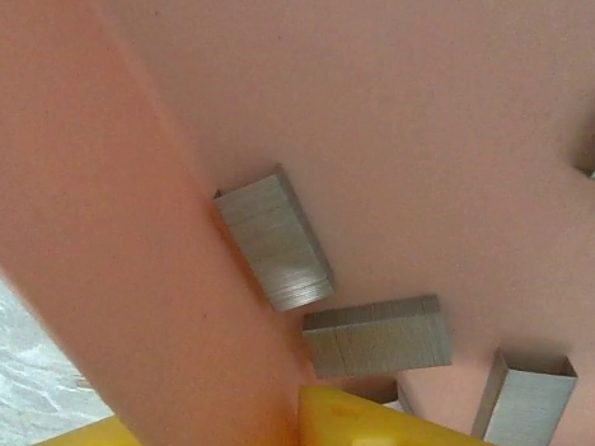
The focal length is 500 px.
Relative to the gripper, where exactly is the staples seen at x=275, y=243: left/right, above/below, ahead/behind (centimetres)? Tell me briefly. Roughly 0.4 centimetres right, 3.2 centimetres up and 0.7 centimetres forward.
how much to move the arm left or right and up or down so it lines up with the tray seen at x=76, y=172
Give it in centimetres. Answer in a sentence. The offset is 2.2 centimetres left and 5.2 centimetres up.
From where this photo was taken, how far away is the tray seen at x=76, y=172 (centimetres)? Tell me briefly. Approximately 6.1 centimetres.
